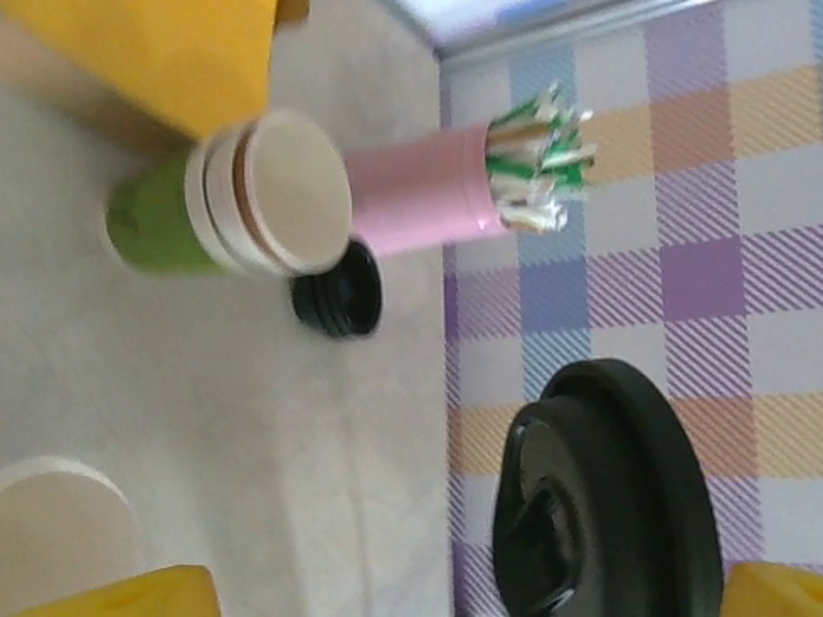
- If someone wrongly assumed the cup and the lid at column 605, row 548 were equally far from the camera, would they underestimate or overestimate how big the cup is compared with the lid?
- underestimate
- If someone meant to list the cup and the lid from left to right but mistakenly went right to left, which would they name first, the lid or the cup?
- the lid
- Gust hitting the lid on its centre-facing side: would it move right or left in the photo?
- right
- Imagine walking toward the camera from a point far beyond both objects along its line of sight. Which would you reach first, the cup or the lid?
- the cup
